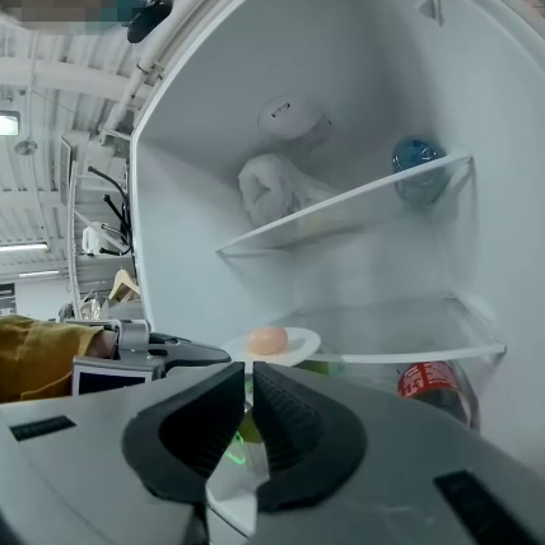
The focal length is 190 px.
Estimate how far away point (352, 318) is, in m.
0.467
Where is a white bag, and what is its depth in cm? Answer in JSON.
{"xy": [275, 187], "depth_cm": 38.3}
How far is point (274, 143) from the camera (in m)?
0.361
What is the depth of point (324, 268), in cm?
51.4
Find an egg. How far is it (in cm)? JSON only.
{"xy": [266, 339], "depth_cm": 26.0}
